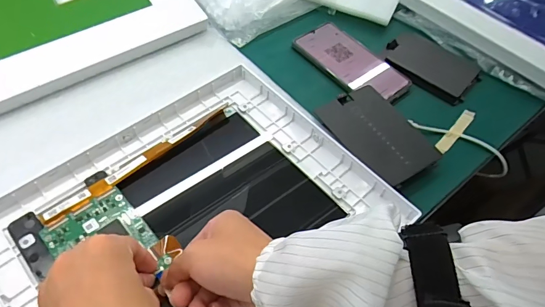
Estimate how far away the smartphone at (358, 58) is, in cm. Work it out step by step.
Opposite edges: (308, 32), (396, 99)
Physical size across the line of sight ≈ 13.7 cm
Size in pixels = √((396 − 308)² + (99 − 32)²) = 111 px
Focal length ≈ 390 px
Distance from the camera = focal length × physical size / size in pixels = 390 × 13.7 / 111 = 48.1 cm
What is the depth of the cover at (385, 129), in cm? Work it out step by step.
Opposite edges: (339, 96), (419, 172)
Physical size across the line of sight ≈ 11.8 cm
Size in pixels = √((419 − 339)² + (172 − 96)²) = 110 px
Distance from the camera = focal length × physical size / size in pixels = 390 × 11.8 / 110 = 41.8 cm
